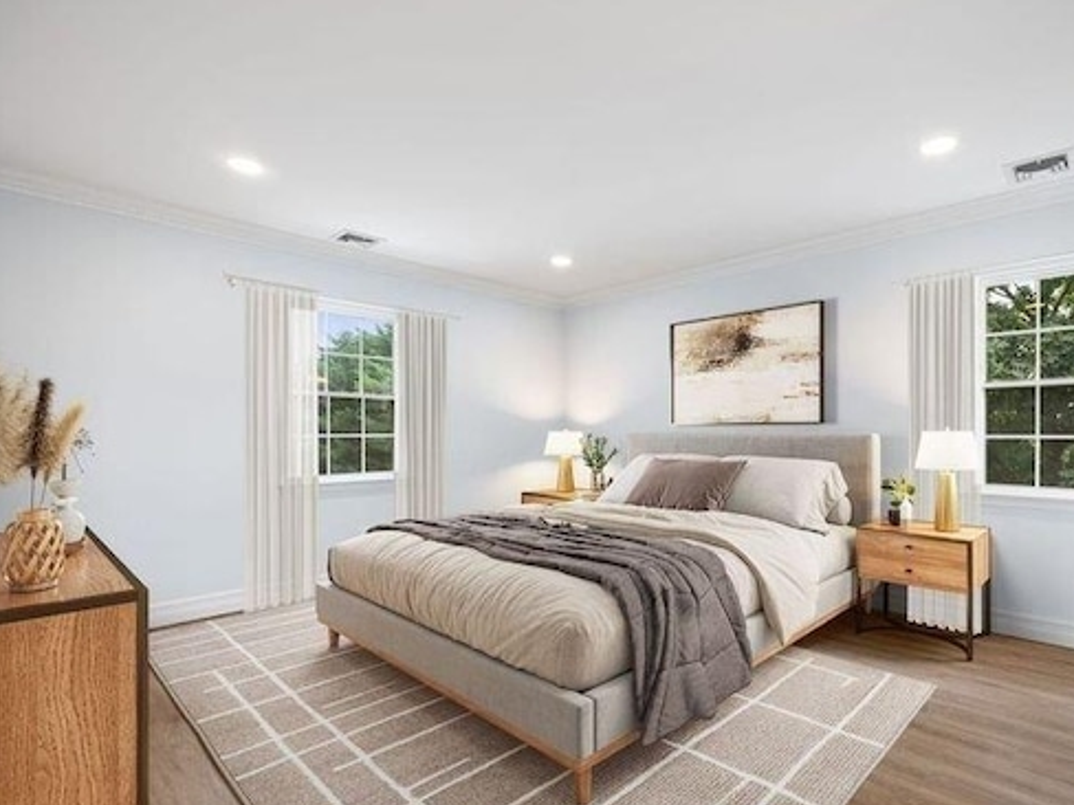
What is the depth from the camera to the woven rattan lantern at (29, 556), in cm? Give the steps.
Edges: (34, 508), (34, 592)
Physical span across the line of sight: about 21.2 cm
Apparent span = 592 - 508 = 84 px
Focal length: about 610 px
Distance from the camera = focal length * physical span / apparent span = 610 * 21.2 / 84 = 154.0 cm
